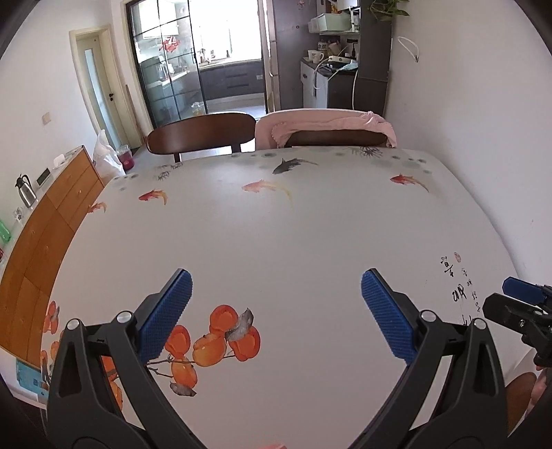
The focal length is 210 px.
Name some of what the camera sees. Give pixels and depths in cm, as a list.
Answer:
- table (310,235): 41.4 cm

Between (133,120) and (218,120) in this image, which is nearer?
(218,120)

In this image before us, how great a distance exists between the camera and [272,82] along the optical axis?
1809 mm

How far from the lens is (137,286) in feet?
1.125

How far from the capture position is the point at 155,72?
205.5 cm

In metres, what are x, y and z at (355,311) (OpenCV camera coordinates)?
(0.127, 0.150, 0.302)

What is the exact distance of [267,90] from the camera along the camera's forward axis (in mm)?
2311

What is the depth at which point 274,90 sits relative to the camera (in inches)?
74.46

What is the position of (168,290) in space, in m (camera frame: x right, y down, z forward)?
(-0.051, 0.035, 0.088)

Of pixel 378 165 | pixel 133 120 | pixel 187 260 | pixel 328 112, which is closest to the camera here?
pixel 187 260

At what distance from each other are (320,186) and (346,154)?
0.628 feet

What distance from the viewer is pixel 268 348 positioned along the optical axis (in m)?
0.272

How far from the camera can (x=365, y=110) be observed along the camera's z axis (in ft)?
3.293

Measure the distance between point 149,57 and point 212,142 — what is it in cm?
267.3

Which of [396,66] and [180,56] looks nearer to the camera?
[396,66]

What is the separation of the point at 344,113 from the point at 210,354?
772mm

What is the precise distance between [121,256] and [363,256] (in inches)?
20.55

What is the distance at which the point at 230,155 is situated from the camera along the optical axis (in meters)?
0.647
